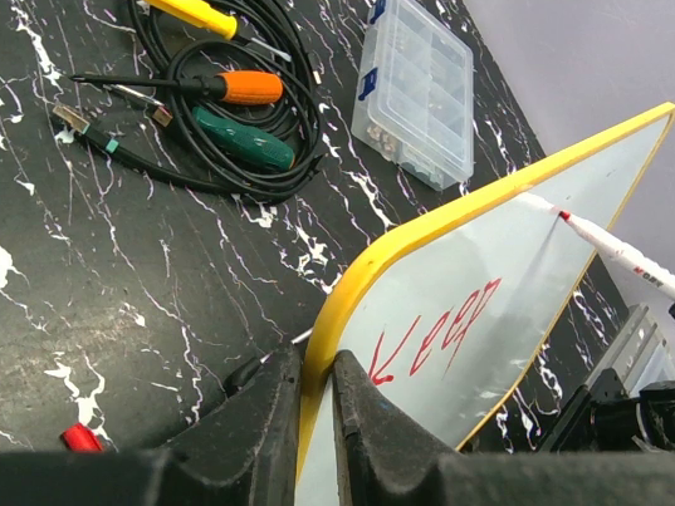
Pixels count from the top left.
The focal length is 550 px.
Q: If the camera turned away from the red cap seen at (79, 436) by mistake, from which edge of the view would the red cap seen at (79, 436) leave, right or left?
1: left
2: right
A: 1
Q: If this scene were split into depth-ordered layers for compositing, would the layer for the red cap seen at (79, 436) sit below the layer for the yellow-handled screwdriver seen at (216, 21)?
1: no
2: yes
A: 1
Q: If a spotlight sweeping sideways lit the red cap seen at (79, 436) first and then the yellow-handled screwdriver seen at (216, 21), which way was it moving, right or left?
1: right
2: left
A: 1
